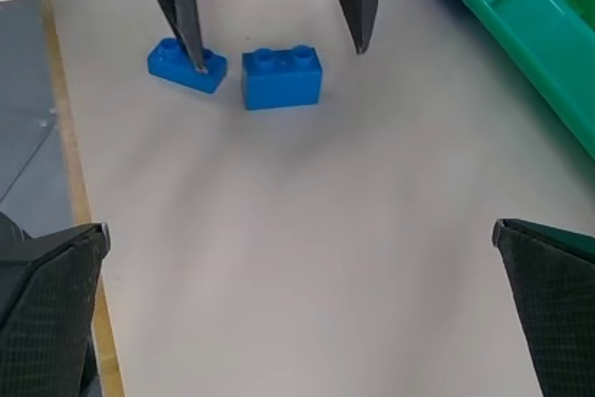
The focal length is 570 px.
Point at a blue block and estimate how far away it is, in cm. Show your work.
Location: (283, 76)
Endpoints: (244, 79), (321, 76)
Apparent size = √((321 − 244)² + (79 − 76)²) = 77 px
Physical size ≈ 3.2 cm
Depth = focal length × physical size / apparent size = 570 × 3.2 / 77 = 23.7 cm
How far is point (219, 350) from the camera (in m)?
0.181
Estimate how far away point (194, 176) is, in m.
0.222
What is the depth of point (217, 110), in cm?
24.4
